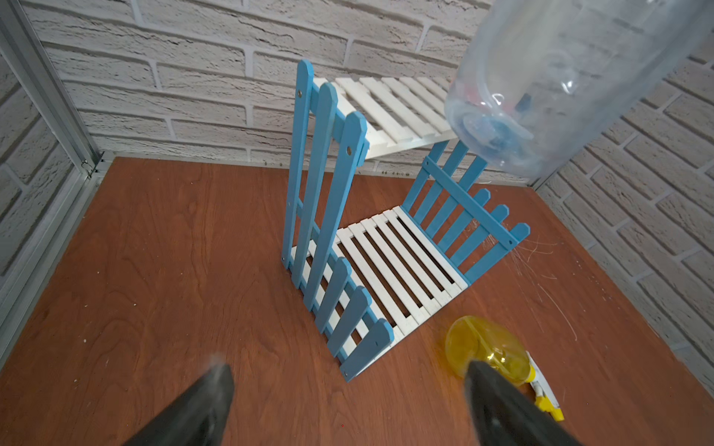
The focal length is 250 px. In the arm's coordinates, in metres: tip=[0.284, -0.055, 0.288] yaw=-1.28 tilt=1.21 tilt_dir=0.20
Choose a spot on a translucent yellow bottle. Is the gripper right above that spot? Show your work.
Translucent yellow bottle: at (477, 339)
Spot straight below the gripper: (295, 439)
Gap right in the image ≈ 0.231 m
Gap up in the image ≈ 0.102 m
Image right, in the arm's axes = (cos(yaw), sin(yaw)) = (cos(-1.28), sin(-1.28)) = (0.287, -0.958)
Image up, in the arm's axes = (-sin(yaw), cos(yaw)) = (0.958, 0.287)
Move = gap right * image right + gap up * image up = 0.231 * (0.287, -0.958) + 0.102 * (0.958, 0.287) = (0.164, -0.192) m
New position = tip + move = (0.284, -0.055) + (0.164, -0.192) = (0.448, -0.247) m
Length of the move = sqrt(0.164^2 + (-0.192)^2) = 0.253 m
Lined up (within 0.02 m)? 0.253 >= 0.02, so no
